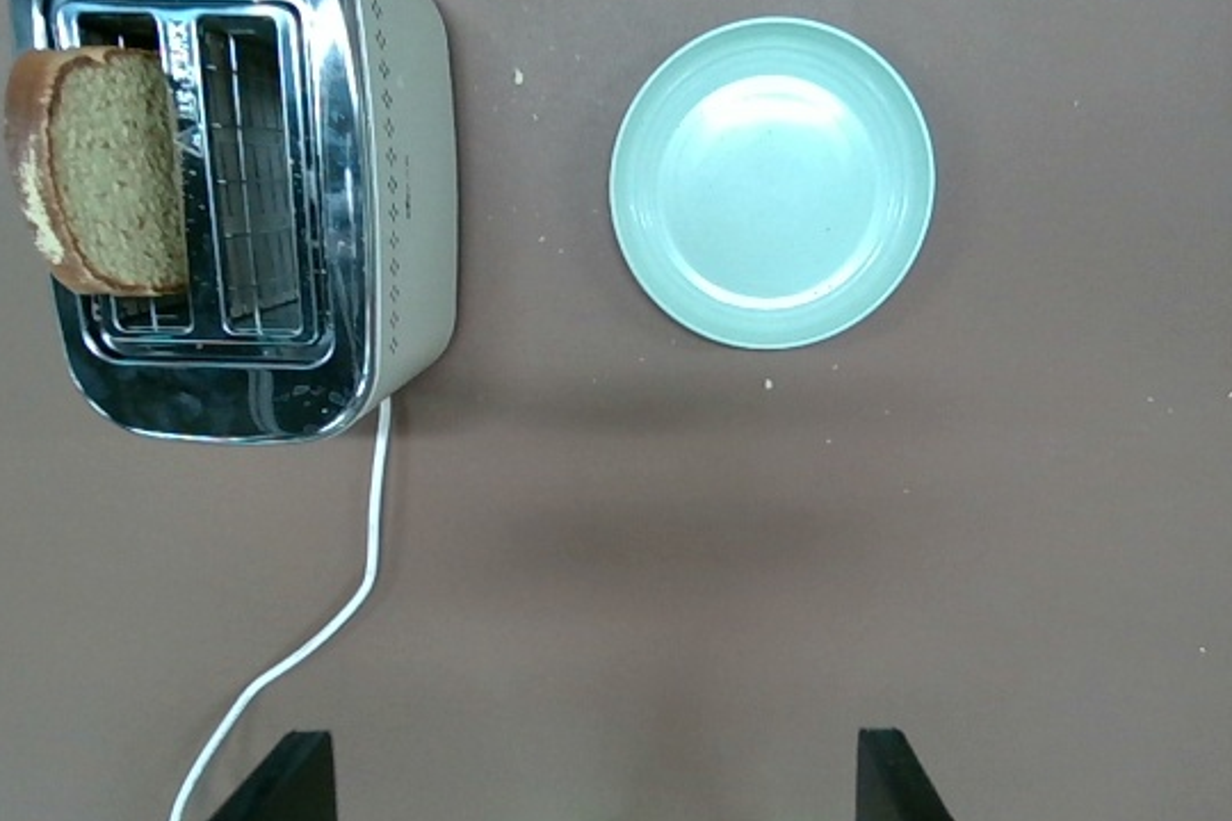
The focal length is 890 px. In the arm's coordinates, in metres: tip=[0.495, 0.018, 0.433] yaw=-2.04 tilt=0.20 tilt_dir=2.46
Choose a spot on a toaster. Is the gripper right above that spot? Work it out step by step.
Toaster: at (263, 156)
Spot straight below the gripper: (667, 318)
Gap right in the image: about -0.189 m
Gap up in the image: about 0.109 m
Image right, in the arm's axes = (cos(yaw), sin(yaw)) = (cos(-2.04), sin(-2.04)) = (-0.452, -0.892)
Image up, in the arm's axes = (-sin(yaw), cos(yaw)) = (0.892, -0.452)
Move = gap right * image right + gap up * image up = -0.189 * (-0.452, -0.892) + 0.109 * (0.892, -0.452) = (0.183, 0.119) m
New position = tip + move = (0.495, 0.018) + (0.183, 0.119) = (0.678, 0.137) m
Distance to move = sqrt(0.183^2 + 0.119^2) = 0.218 m
Lined up (within 0.02 m)? 0.218 >= 0.02, so no
